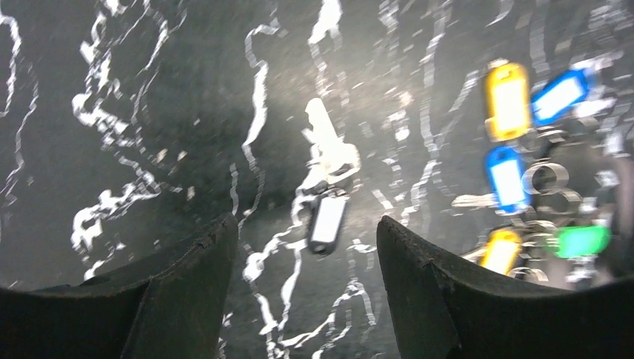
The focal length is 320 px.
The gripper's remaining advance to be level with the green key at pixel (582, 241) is 3.5 centimetres.
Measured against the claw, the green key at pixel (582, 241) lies right.
